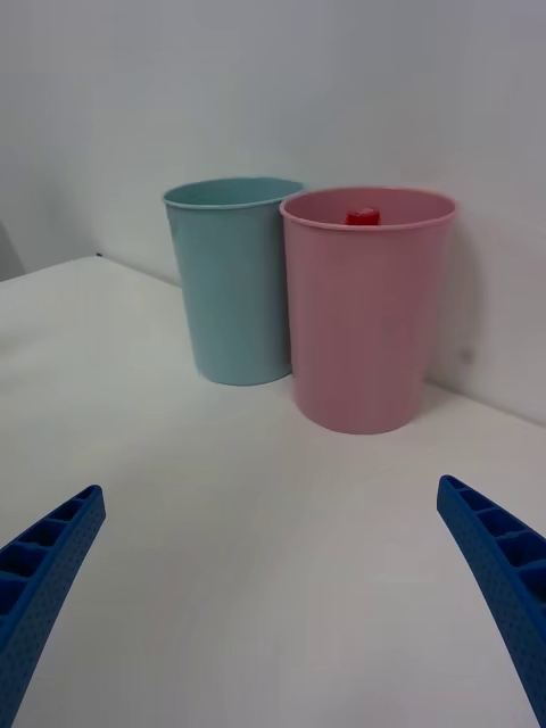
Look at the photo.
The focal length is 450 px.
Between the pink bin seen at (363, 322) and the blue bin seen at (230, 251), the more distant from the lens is the blue bin.
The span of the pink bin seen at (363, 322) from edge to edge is 14.3 cm.
